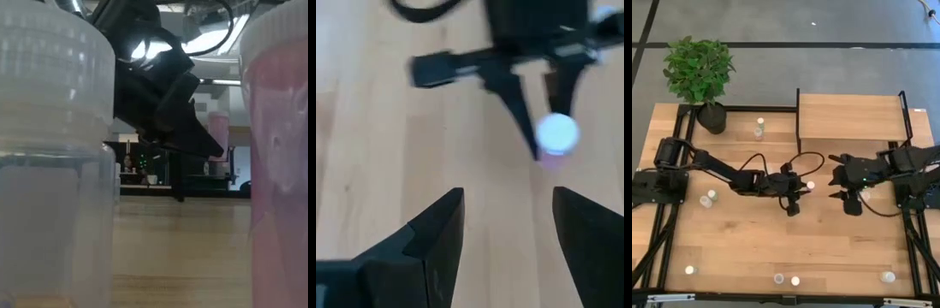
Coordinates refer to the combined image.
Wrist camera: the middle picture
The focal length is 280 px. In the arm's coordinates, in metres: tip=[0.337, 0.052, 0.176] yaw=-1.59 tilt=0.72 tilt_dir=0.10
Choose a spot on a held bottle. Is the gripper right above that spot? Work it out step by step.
Held bottle: at (558, 135)
Spot straight below the gripper: (518, 232)
Offset right in the image ≈ 0.029 m
Offset up in the image ≈ 0.052 m
Image right, in the arm's axes = (cos(yaw), sin(yaw)) = (cos(-1.59), sin(-1.59)) = (-0.019, -1.000)
Image up, in the arm's axes = (-sin(yaw), cos(yaw)) = (1.000, -0.019)
Move = offset right × image right + offset up × image up = 0.029 × (-0.019, -1.000) + 0.052 × (1.000, -0.019) = (0.051, -0.030) m
Target = tip + move = (0.337, 0.052) + (0.051, -0.030) = (0.388, 0.022) m
Length of the move = √(0.051² + (-0.030)²) = 0.059 m
Lined up (within 0.02 m)? 0.059 ≥ 0.02, so no
